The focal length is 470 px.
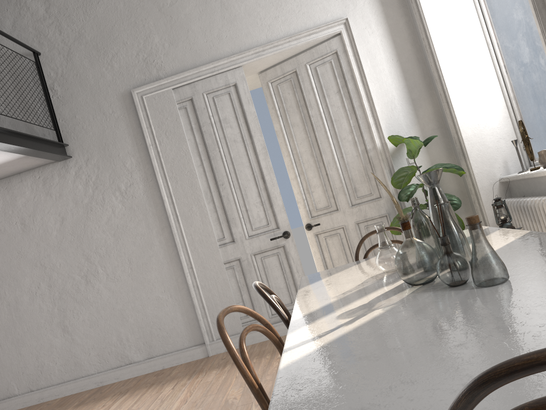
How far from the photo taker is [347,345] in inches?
49.2

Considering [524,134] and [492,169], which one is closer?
[524,134]

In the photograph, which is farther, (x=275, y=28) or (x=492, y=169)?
(x=275, y=28)

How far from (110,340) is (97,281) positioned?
2.16ft

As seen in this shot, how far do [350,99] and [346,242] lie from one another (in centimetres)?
151

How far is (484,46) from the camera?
4.36 m

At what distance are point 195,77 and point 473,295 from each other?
4.22 metres

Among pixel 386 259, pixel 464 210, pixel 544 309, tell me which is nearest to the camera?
pixel 544 309

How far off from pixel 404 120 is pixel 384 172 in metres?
0.56

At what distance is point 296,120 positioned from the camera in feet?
17.2

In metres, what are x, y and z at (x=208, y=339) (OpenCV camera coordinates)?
(-0.68, 1.36, 4.96)

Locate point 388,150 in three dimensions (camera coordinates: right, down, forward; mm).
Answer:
(1162, -586, 4759)

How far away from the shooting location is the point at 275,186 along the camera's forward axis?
4939 mm

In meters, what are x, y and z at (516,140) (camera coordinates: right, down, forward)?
(2.14, -0.60, 4.15)

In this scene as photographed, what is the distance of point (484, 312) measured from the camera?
1184 millimetres

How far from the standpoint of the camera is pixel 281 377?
1153mm

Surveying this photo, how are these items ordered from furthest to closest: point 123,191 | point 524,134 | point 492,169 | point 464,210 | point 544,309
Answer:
point 123,191
point 464,210
point 492,169
point 524,134
point 544,309

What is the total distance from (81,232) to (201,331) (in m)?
1.68

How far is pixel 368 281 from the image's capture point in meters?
2.08

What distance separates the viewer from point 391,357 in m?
1.07

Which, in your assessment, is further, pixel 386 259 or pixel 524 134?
pixel 524 134

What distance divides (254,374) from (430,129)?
396cm

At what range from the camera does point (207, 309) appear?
4983 mm
